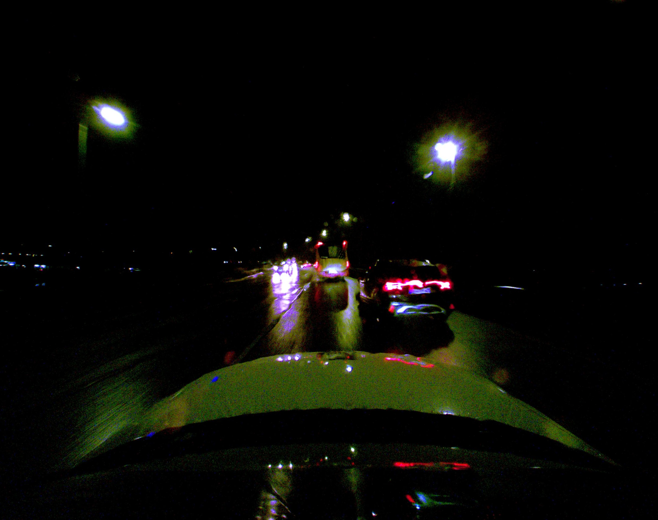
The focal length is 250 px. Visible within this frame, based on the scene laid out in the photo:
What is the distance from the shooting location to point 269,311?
777cm

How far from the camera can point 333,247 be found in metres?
18.7

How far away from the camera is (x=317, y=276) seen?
61.0ft

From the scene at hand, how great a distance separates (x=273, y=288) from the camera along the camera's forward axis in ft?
48.0

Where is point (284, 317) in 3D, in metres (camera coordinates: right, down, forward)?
(-1.37, 1.62, 6.93)

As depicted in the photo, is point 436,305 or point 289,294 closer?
point 436,305

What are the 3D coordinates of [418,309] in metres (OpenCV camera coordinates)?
(1.75, 1.04, 5.06)

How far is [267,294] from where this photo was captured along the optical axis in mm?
11812

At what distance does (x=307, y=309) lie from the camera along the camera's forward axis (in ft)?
26.5

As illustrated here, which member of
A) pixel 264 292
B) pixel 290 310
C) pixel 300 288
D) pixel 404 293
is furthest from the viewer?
pixel 300 288

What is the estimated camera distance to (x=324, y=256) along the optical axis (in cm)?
1863

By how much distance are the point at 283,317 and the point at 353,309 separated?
227 centimetres

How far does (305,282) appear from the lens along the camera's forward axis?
59.5ft

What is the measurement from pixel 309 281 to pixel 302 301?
368 inches

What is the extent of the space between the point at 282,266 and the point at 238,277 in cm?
1128

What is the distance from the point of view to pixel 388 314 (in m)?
5.17

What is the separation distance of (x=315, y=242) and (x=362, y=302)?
1115 centimetres

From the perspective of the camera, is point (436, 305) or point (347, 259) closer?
point (436, 305)

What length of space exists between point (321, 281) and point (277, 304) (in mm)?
9648

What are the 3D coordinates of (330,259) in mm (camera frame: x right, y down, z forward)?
(-240, 64, 18589)

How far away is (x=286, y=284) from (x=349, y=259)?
5.05 metres

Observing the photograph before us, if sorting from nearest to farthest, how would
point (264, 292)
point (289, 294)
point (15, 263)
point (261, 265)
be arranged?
point (289, 294) → point (264, 292) → point (15, 263) → point (261, 265)

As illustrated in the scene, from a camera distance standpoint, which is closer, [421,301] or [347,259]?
[421,301]
